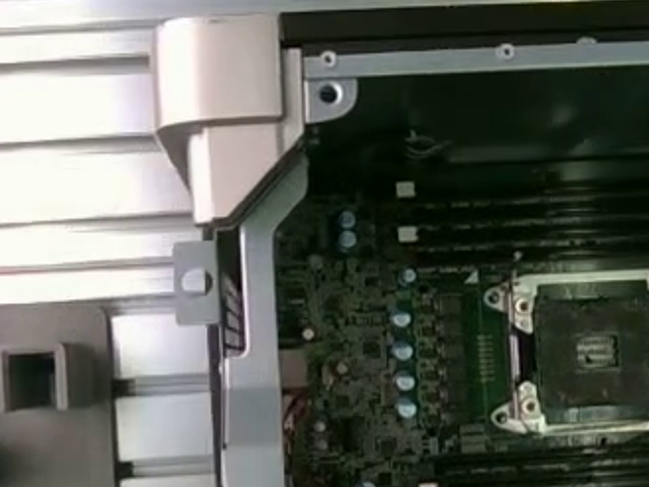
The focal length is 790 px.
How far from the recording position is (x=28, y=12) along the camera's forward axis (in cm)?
39.7

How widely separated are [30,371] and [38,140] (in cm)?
11.6

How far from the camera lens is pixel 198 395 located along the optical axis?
14.71 inches

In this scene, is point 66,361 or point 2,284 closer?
point 66,361

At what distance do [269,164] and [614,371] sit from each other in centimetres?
22.3

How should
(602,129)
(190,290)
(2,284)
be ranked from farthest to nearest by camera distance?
(2,284), (602,129), (190,290)

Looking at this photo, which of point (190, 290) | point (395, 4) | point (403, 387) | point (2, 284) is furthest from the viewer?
point (395, 4)

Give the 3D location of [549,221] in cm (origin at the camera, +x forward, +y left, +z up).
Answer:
(37.3, -10.5, 0.9)

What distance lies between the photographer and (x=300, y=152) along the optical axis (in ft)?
0.76

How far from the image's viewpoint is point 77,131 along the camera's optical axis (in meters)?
0.39

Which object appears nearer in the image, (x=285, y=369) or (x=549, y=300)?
(x=285, y=369)

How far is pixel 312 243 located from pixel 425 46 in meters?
0.16

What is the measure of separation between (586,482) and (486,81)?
0.21m

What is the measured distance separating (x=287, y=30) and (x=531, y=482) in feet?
0.78

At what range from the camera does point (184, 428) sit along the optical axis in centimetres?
37.1

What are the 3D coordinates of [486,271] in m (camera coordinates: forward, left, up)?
(0.369, -0.075, -0.013)

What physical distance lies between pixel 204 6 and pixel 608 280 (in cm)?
23.7

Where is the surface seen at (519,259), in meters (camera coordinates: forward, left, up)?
(0.370, -0.091, -0.008)

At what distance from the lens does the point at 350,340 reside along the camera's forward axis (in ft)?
1.18

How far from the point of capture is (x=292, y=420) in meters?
0.35

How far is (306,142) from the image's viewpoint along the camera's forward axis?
231mm

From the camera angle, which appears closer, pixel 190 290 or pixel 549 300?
pixel 190 290

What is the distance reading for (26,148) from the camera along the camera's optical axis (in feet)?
1.27
